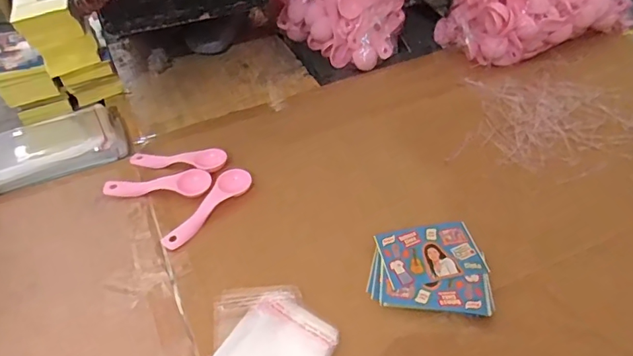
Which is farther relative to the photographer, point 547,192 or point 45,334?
point 547,192

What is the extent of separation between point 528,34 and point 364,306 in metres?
0.436

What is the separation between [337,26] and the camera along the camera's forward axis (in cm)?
64.3

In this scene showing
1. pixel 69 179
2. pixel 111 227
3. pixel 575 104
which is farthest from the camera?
pixel 575 104

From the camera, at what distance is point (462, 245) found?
1.468 feet

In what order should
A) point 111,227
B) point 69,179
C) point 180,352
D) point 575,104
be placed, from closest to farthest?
point 180,352 → point 111,227 → point 69,179 → point 575,104

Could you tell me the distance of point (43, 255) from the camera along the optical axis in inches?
17.49

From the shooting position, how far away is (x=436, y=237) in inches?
17.86

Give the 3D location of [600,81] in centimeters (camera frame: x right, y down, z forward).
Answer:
(37.8, -12.8, 62.9)

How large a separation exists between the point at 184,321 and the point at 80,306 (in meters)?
0.092

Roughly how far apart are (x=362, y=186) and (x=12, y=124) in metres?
0.466

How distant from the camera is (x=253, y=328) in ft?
1.283

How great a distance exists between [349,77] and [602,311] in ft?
1.352

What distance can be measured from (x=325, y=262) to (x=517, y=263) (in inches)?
7.04

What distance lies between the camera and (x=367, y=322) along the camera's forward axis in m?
0.402

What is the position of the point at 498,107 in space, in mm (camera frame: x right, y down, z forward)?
(228, -88, 593)

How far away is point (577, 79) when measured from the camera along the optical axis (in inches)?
25.00

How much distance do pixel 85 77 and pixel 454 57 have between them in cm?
50.9

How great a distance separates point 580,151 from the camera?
536mm

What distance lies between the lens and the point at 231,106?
624mm

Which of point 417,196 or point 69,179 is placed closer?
point 417,196

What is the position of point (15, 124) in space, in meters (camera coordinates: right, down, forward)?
(-0.393, -0.069, 0.618)
